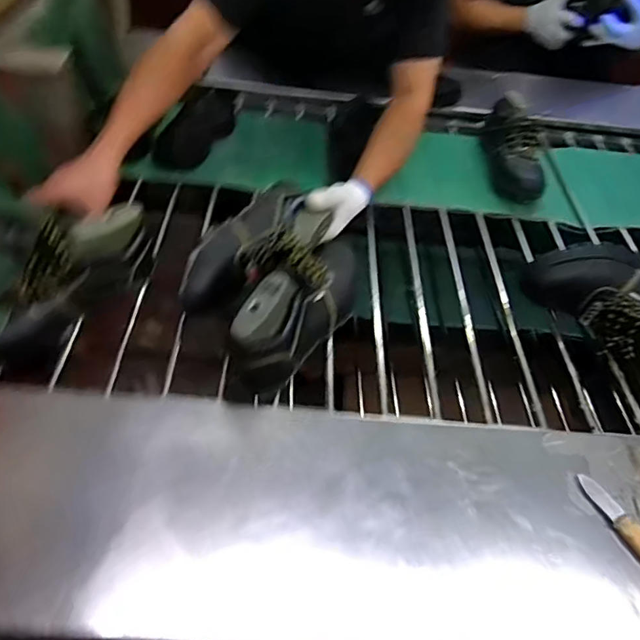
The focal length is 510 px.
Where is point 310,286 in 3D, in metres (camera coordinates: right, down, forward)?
(-0.014, -0.043, 0.661)

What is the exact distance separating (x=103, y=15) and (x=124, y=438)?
92.3 cm

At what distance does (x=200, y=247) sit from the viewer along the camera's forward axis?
67.7cm

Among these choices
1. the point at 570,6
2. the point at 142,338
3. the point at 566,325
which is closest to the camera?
the point at 566,325

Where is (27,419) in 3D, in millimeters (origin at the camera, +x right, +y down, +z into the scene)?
(-338, 115, 576)

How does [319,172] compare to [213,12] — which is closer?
[213,12]

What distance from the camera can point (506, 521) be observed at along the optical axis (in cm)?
55.8

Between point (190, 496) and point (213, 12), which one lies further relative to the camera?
point (213, 12)

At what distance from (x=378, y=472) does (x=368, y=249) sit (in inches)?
17.45

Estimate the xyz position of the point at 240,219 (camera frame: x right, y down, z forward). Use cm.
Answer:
(-11.6, -14.6, 73.5)

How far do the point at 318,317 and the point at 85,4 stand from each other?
79.3cm

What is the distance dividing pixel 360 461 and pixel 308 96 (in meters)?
0.908

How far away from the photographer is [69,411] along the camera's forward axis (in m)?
0.589

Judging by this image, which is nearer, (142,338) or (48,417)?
(48,417)

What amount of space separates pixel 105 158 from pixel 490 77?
40.33 inches

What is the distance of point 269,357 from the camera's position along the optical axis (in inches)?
24.92

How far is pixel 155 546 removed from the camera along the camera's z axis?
492 mm

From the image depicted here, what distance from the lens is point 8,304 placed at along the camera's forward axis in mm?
621

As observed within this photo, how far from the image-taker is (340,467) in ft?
1.885

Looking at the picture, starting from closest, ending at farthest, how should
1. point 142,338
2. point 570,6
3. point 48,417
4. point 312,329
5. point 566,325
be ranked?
point 48,417 → point 312,329 → point 566,325 → point 142,338 → point 570,6

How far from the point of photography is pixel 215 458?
0.555 metres

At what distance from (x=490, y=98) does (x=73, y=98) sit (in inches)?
40.70

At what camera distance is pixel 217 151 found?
1.006m
